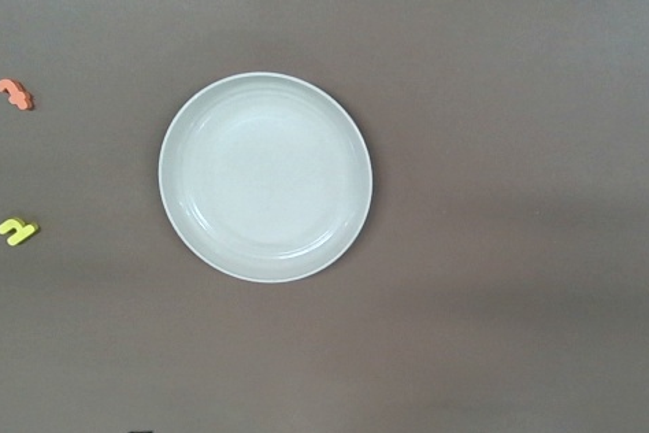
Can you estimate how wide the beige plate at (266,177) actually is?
About 19.9 centimeters.
